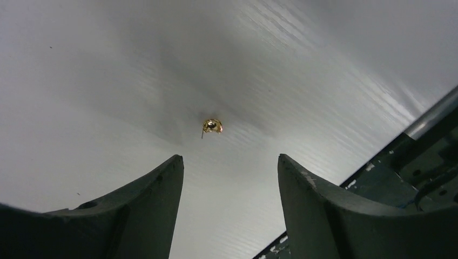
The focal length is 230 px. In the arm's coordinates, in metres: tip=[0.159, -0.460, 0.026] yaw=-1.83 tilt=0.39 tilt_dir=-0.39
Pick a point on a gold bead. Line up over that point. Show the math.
Gold bead: pixel (211, 125)
Spot straight below the gripper: (228, 145)
Error right in the image ~ -0.011 m
Error up in the image ~ 0.017 m
Image right, in the arm's axes = (cos(yaw), sin(yaw)) = (cos(-1.83), sin(-1.83)) = (-0.256, -0.967)
Image up, in the arm's axes = (-sin(yaw), cos(yaw)) = (0.967, -0.256)
Move = error right * image right + error up * image up = -0.011 * (-0.256, -0.967) + 0.017 * (0.967, -0.256) = (0.019, 0.006) m
New position = tip + move = (0.159, -0.460) + (0.019, 0.006) = (0.178, -0.454) m
Length of the move = sqrt(0.019**2 + 0.006**2) = 0.01992 m
Lined up before moving (within 0.02 m)? 0.01992 < 0.02, so yes
